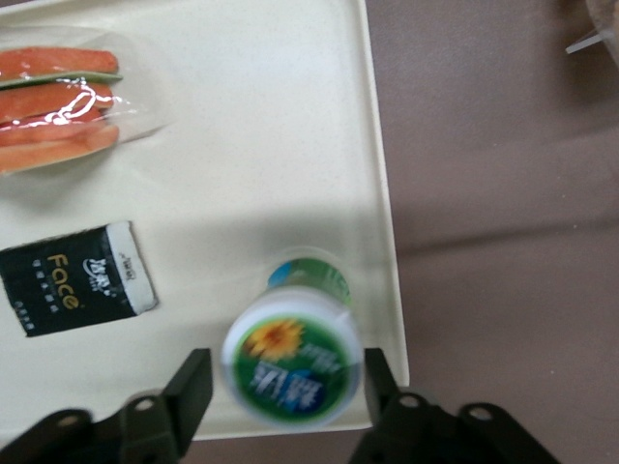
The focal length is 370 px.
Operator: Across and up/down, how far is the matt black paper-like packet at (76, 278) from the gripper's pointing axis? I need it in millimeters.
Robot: Go 121 millimeters left and 21 millimeters up.
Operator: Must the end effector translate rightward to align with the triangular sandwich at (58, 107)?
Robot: No
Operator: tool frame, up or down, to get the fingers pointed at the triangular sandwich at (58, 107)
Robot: It's up in the gripper's frame.
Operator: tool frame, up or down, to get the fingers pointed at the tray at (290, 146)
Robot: The gripper should go up.
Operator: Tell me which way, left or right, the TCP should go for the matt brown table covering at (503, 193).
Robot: Right, that's it.
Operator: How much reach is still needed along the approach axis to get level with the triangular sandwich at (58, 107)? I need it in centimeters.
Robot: About 3.8 centimeters along the axis.
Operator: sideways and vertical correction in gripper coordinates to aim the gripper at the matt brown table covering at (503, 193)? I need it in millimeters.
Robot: Go 114 millimeters right and 68 millimeters up.
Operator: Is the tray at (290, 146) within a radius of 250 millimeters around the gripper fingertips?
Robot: Yes
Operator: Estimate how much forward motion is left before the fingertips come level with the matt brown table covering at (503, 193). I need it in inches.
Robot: About 2.3 inches.
